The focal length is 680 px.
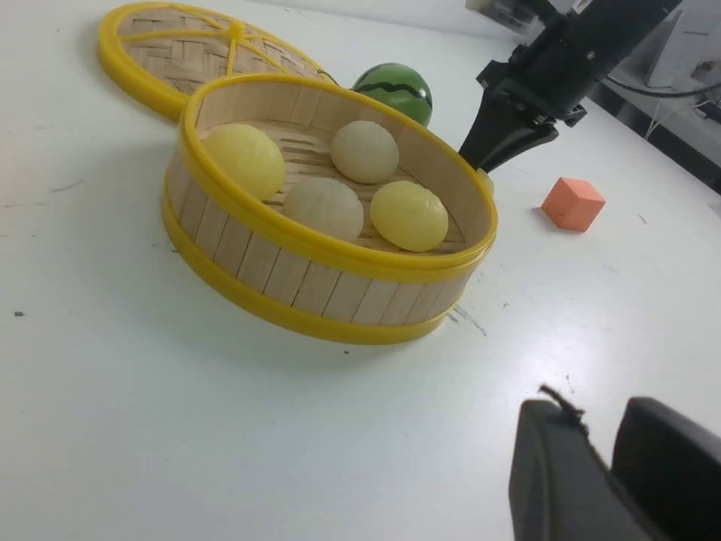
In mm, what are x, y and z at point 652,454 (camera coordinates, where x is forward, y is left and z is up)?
(102, -43, -27)

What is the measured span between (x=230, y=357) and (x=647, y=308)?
0.389 meters

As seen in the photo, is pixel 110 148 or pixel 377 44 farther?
pixel 377 44

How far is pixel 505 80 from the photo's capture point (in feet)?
1.685

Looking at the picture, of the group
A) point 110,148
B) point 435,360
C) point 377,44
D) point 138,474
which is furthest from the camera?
point 377,44

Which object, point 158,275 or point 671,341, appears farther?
point 671,341

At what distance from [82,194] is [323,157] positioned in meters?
0.179

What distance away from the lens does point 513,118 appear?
0.527m

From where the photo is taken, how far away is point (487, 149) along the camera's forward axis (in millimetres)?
551

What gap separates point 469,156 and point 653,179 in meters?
0.415

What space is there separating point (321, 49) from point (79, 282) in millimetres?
521

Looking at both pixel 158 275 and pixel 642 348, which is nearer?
pixel 158 275

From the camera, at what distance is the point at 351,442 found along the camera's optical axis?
1.147ft

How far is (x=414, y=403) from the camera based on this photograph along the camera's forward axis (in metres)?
0.391

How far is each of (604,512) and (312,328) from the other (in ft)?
1.044

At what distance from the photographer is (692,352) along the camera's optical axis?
0.564 metres

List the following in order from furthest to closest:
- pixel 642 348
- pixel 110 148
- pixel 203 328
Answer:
pixel 642 348 → pixel 110 148 → pixel 203 328

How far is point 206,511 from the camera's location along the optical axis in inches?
11.38

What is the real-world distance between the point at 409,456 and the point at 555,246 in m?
0.323

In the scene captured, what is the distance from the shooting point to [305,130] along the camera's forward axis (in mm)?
535

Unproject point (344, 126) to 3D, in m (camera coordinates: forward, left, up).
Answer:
(0.509, 0.012, 0.108)

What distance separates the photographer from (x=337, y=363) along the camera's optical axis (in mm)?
392

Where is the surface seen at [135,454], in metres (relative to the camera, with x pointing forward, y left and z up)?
(0.297, 0.100, -0.082)
